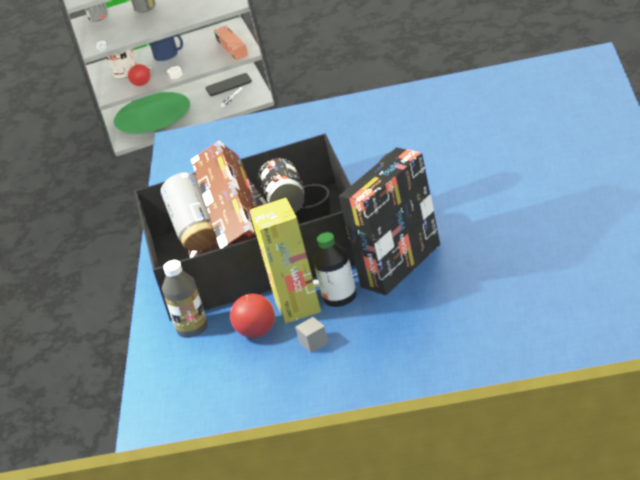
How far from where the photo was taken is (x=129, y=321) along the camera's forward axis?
3.87m

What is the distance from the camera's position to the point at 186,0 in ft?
15.13

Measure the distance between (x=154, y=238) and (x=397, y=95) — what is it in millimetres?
662

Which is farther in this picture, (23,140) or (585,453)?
(23,140)

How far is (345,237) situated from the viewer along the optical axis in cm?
276.9

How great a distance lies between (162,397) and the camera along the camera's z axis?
8.525ft

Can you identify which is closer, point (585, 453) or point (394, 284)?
point (585, 453)

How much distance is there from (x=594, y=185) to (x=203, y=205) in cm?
74.9

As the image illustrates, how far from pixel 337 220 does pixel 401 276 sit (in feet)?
0.52

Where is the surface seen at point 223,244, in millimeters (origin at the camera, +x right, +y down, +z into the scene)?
(-178, 8, 2745)

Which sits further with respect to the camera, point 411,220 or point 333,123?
point 333,123

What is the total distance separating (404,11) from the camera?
5019 millimetres

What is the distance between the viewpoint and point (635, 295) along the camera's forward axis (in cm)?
255.7

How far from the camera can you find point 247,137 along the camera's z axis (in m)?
3.29

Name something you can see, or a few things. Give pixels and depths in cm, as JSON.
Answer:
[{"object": "box", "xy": [226, 193], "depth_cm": 278.9}]

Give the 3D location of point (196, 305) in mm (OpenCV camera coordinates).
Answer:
(-224, 119, 2699)

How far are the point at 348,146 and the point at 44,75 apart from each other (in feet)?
7.56

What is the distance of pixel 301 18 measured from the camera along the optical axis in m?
5.14
